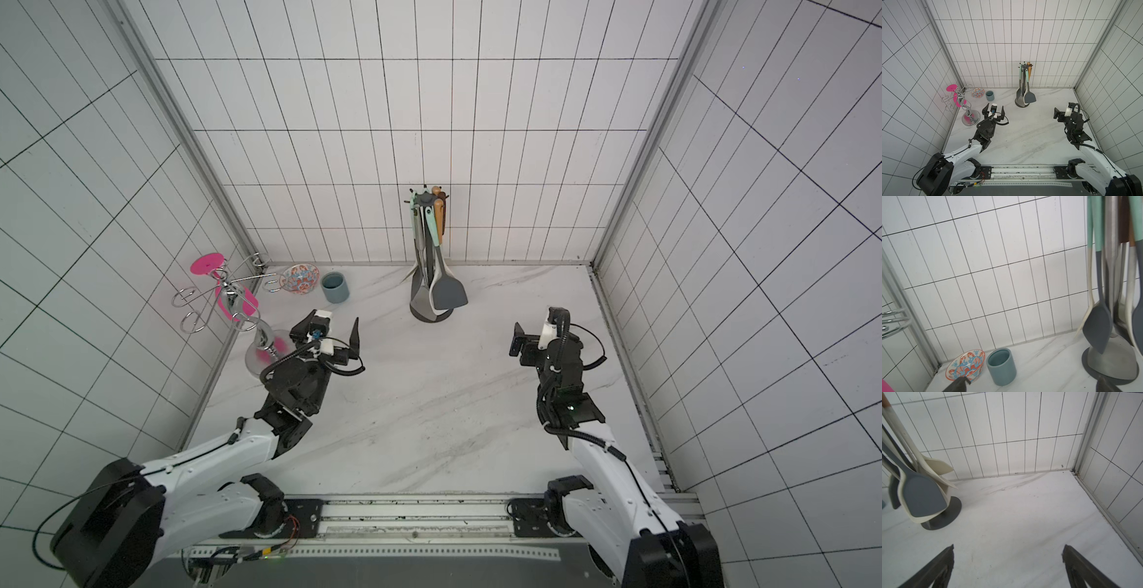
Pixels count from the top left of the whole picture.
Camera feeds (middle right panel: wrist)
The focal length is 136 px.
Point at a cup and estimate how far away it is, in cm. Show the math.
Pixel: (1002, 366)
Edge pixels: (989, 371), (1014, 363)
Apparent span = sqrt((1014 - 989)**2 + (371 - 363)**2) = 26 px
Actual span ~ 7.2 cm
Distance = focal length * actual span / apparent span = 136 * 7.2 / 26 = 37.7 cm
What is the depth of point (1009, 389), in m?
0.371
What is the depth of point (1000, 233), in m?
0.445
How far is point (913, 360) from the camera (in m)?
0.485
